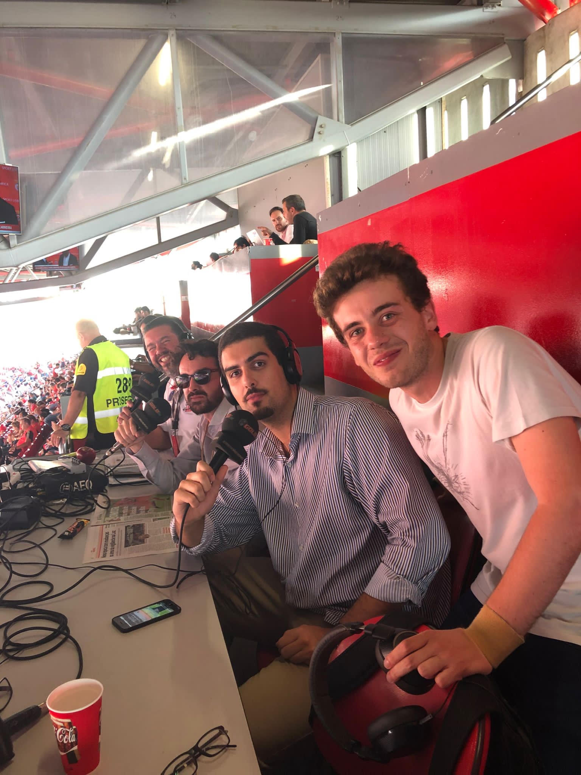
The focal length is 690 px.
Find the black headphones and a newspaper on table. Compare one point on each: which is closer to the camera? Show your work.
Black headphones: at (386, 725), depth ≈ 93.5 cm
Newspaper on table: at (130, 528), depth ≈ 163.9 cm
Depths: 93.5 < 163.9
Closer to the camera: black headphones
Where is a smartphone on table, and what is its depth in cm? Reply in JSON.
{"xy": [146, 615], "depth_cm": 124.4}
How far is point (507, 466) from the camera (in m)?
1.158
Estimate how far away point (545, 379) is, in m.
1.044
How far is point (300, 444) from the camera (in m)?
1.512
